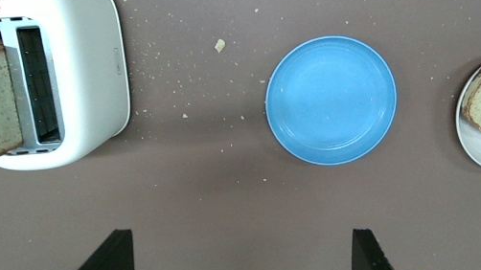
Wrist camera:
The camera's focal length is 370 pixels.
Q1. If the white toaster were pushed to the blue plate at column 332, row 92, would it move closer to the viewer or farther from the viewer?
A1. farther

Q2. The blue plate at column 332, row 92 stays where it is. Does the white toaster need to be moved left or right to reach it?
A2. right

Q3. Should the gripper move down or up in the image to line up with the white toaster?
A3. up

